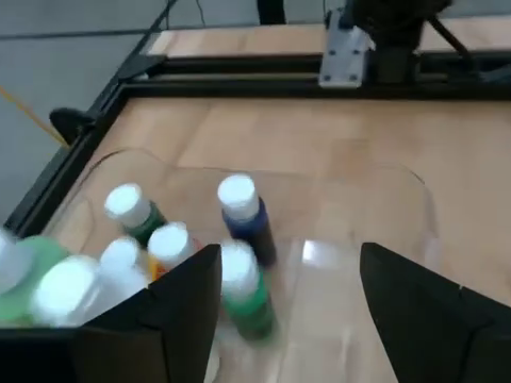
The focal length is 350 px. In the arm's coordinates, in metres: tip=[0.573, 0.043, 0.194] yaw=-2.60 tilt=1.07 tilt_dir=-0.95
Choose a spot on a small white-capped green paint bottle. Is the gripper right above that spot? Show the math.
Small white-capped green paint bottle: at (246, 289)
Where the gripper would land: below the image
Error right in the image ≈ -0.033 m
Error up in the image ≈ 0.037 m
Image right, in the arm's axes = (cos(yaw), sin(yaw)) = (cos(-2.60), sin(-2.60)) = (-0.857, -0.516)
Image up, in the arm's axes = (-sin(yaw), cos(yaw)) = (0.516, -0.857)
Move = error right × image right + error up × image up = -0.033 × (-0.857, -0.516) + 0.037 × (0.516, -0.857) = (0.047, -0.015) m
Goal = tip + move = (0.573, 0.043) + (0.047, -0.015) = (0.620, 0.028) m
Length of the move = √(0.047² + (-0.015)²) = 0.049 m
Lined up (within 0.02 m)? 0.049 ≥ 0.02, so no
